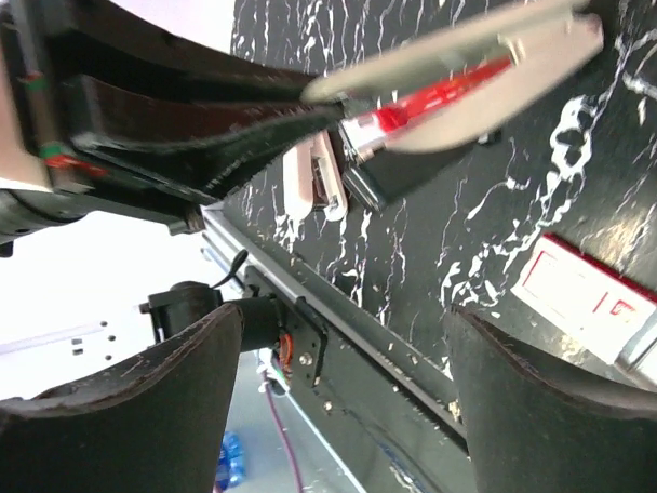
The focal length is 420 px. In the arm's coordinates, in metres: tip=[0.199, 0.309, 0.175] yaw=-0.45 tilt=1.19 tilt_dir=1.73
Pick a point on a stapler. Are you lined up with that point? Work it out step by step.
Stapler: pixel (313, 187)
Where the gripper would land if it went straight down: (566, 295)
Offset right in the picture ≈ -0.219 m
Offset up in the picture ≈ 0.088 m
Picture right, in the arm's axes = (cos(yaw), sin(yaw)) = (cos(-0.45), sin(-0.45)) = (0.900, -0.435)
Picture up, in the arm's axes = (-sin(yaw), cos(yaw)) = (0.435, 0.900)
Move = offset right × picture right + offset up × picture up = -0.219 × (0.900, -0.435) + 0.088 × (0.435, 0.900) = (-0.159, 0.174) m
Target = tip + move = (0.199, 0.309) + (-0.159, 0.174) = (0.040, 0.483) m
Distance to move = √((-0.159)² + 0.174²) = 0.236 m
Lined up (within 0.02 m)? 0.236 ≥ 0.02, so no
